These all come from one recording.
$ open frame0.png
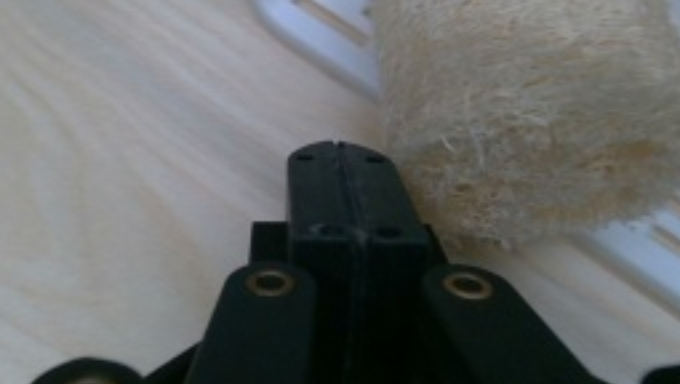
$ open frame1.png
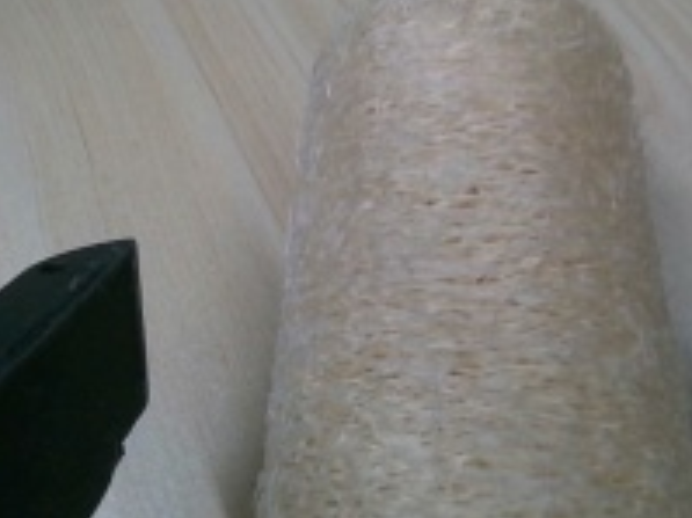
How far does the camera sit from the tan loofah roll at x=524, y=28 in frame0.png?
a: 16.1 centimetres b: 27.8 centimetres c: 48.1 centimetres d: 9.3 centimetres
d
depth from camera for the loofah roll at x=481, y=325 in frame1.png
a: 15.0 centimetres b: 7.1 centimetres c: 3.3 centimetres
b
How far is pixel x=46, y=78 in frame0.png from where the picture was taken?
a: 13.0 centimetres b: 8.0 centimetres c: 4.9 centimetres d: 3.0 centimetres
a
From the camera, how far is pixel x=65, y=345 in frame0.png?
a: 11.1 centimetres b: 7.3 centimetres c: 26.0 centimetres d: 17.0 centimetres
a
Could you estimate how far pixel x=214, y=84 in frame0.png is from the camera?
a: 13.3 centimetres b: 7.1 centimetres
a
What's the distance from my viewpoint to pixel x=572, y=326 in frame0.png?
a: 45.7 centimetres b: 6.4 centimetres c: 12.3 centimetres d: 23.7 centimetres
c
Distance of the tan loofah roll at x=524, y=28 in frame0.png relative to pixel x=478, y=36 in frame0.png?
0.7 centimetres
